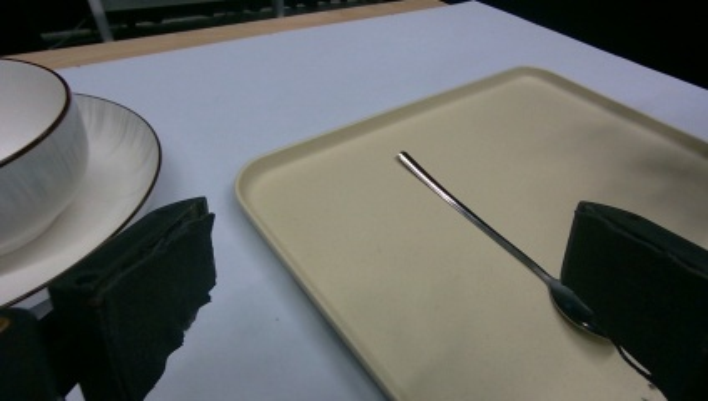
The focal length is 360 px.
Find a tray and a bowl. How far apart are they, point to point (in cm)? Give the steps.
Tray: at (436, 306), depth ≈ 19.2 cm
Bowl: at (45, 156), depth ≈ 15.4 cm
Gap in the image plane ≈ 19.1 cm
Depth gap = 19.2 - 15.4 = 3.8 cm
Distance = sqrt(gap in the image plane^2 + depth gap^2) = sqrt(19.1^2 + 3.8^2) = 19.5 cm
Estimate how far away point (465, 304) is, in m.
0.20
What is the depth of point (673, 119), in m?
0.39
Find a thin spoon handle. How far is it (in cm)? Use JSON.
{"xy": [409, 162], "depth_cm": 27.8}
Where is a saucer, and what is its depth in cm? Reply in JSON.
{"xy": [109, 203], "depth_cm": 19.9}
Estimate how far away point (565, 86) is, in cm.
40.0
